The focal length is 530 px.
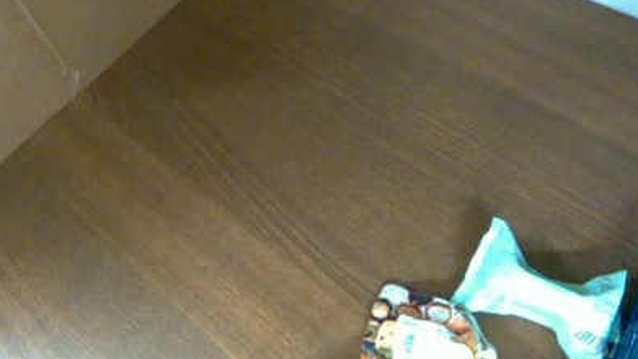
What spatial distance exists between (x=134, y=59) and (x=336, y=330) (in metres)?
0.409

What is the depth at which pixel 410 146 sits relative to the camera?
536mm

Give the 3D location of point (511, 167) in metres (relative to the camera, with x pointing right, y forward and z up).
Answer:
(0.178, 0.512, 0.011)

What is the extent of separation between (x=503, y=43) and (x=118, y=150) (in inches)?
16.93

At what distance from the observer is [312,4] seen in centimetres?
64.9

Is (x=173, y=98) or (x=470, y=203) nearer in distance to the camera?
(x=470, y=203)

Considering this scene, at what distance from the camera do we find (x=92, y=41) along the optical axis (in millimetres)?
596

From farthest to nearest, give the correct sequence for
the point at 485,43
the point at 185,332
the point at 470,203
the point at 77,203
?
the point at 485,43, the point at 77,203, the point at 470,203, the point at 185,332

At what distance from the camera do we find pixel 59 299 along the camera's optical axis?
1.600 feet

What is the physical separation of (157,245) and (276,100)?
0.662ft

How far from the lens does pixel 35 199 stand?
548mm

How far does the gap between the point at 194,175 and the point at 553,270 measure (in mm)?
346

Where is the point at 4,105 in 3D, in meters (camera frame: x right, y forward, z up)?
(-0.339, 0.544, 0.080)

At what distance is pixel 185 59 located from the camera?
2.053ft

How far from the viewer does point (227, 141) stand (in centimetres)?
56.1

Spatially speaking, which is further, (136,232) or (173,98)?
(173,98)

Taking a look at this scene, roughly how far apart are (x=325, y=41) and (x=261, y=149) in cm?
15.6

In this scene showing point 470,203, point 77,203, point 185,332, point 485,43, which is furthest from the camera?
point 485,43

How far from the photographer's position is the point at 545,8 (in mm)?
606

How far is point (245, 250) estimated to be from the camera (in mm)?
495

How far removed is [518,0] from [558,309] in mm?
364

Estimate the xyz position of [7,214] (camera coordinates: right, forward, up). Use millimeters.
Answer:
(-337, 542, -38)
